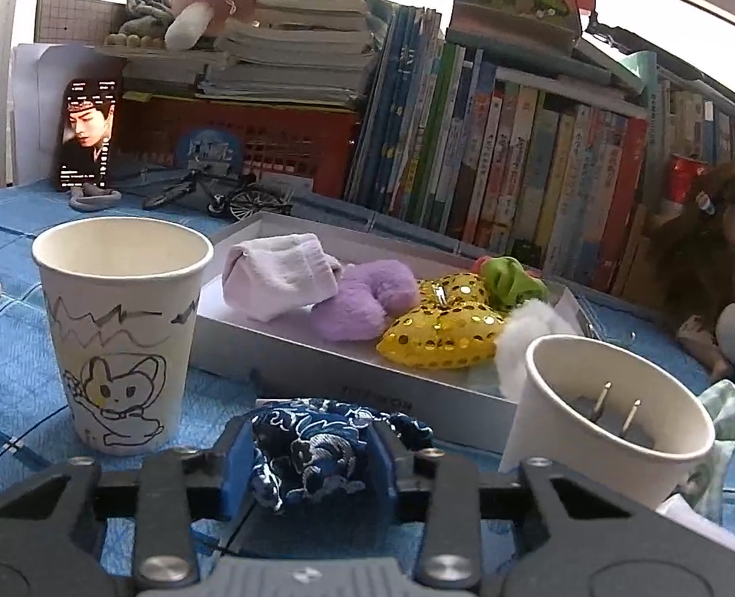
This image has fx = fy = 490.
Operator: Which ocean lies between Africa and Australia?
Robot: The Indian Ocean
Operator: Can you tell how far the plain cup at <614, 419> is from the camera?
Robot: Roughly 6.8 in.
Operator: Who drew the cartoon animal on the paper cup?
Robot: The photo can't tell me that.
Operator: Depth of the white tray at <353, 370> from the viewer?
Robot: Roughly 9.3 in.
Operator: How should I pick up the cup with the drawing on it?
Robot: Gently, without squeezing the sides
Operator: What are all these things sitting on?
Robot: A blue cloth-like surface
